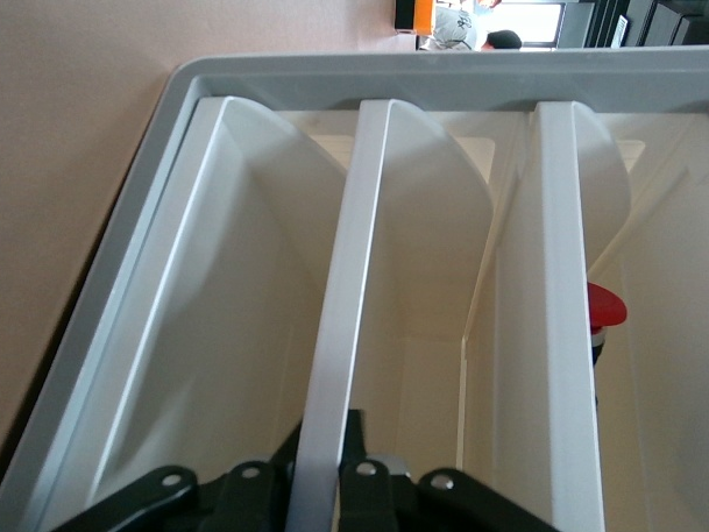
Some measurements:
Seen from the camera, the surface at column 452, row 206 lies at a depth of 8.6 inches.
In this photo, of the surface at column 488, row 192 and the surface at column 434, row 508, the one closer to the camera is the surface at column 434, row 508.
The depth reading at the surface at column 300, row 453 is 4.7 inches.
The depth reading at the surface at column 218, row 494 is 4.3 inches.
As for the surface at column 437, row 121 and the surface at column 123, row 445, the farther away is the surface at column 437, row 121.
